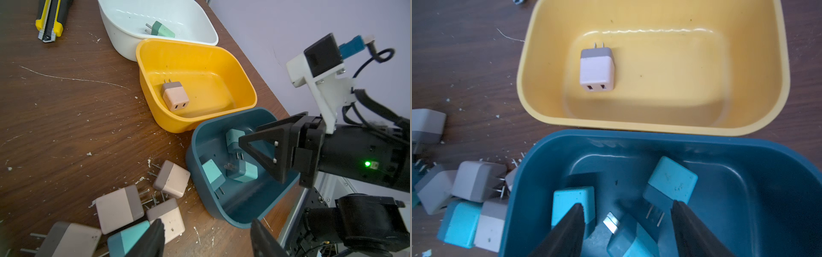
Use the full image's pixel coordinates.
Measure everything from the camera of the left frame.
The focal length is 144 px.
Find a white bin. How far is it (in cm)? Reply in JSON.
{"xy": [124, 44], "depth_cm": 26.1}
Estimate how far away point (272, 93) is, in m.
0.526
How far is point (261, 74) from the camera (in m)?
0.569
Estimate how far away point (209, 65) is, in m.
0.372
